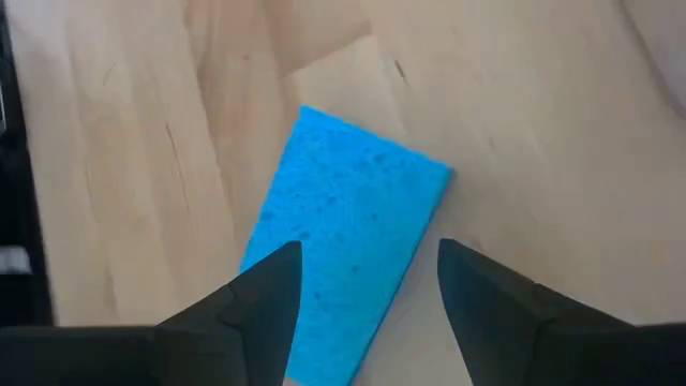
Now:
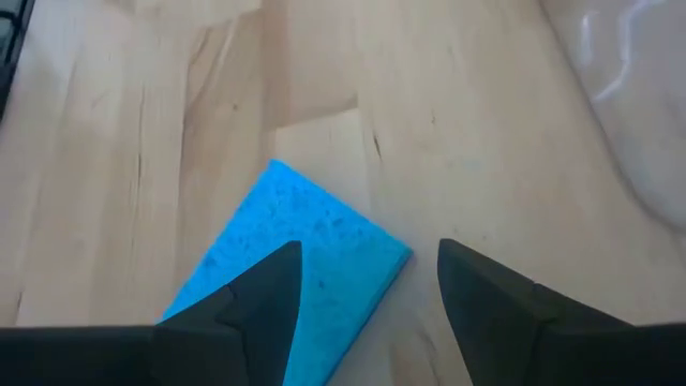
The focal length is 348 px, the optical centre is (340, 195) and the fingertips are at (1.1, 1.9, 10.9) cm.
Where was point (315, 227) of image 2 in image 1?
[358, 167]
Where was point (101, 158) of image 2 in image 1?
[130, 133]
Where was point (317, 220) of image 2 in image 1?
[358, 159]
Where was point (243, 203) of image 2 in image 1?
[283, 155]
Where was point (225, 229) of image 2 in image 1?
[273, 183]
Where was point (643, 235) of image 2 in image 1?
out of view
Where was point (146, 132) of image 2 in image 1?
[165, 100]
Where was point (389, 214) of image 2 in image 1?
[426, 136]
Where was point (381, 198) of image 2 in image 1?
[414, 122]
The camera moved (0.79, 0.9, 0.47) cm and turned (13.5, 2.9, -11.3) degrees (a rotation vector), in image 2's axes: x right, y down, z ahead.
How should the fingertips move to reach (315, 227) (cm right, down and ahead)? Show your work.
Same point in image 1: (358, 167)
Lens distortion: small
With the camera's turn undone = (358, 167) rotated by (-13.5, -2.9, 11.3) degrees = (338, 251)
Parallax in y = 251 - 227 = 24 px
Pixels from centre = 251 - 195 = 56 px
Depth = (focal length · move down - pixels from centre · move ahead) / parallax = (348 · 0.9 - 56 · 0.47) / 24 = (313.2 - 26.32) / 24 = 286.88 / 24 = 12.0 cm
Right of the camera = (x - centre x) · depth / focal length = (315 - 340) · 12.0 / 348 = -0.9 cm
Down from the camera = (y - centre y) · depth / focal length = (227 - 195) · 12.0 / 348 = 1.1 cm
From the fingertips = (right, down, depth) - fingertips = (-0.9, 1.1, 12.0) - (1.1, 1.9, 10.9) = (-2.0, -0.8, 1.1) cm
Between the fingers? maybe
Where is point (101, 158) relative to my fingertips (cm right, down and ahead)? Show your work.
Same point in image 1: (130, 133)
Lens distortion: small
With the camera's turn undone = (130, 133) rotated by (-13.5, -2.9, 11.3) degrees = (120, 173)
Parallax in x = 120 - 101 = 19 px
Pixels from centre = 120 - 340 = -220 px
Depth = (focal length · move right - pixels from centre · move ahead) / parallax = (348 · 0.79 - (-220) · 0.47) / 19 = (274.92 - (-103.4)) / 19 = 378.32 / 19 = 19.9 cm
Right of the camera = (x - centre x) · depth / focal length = (101 - 340) · 19.9 / 348 = -13.7 cm
Down from the camera = (y - centre y) · depth / focal length = (158 - 195) · 19.9 / 348 = -2.1 cm
From the fingertips = (right, down, depth) - fingertips = (-13.7, -2.1, 19.9) - (1.1, 1.9, 10.9) = (-14.8, -4.0, 9.0) cm
Between the fingers? no
